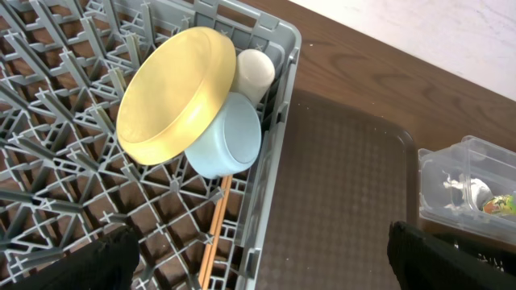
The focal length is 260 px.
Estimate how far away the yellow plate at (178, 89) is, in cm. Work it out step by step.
Real size ≈ 16.3 cm
Opposite edges: (129, 154), (221, 34)
Size in pixels = √((221 − 129)² + (154 − 34)²) = 151 px
Depth = focal length × real size ÷ size in pixels = 260 × 16.3 ÷ 151 = 28.1 cm
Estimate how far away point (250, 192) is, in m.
0.371
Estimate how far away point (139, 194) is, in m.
0.355
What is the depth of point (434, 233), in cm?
48.0
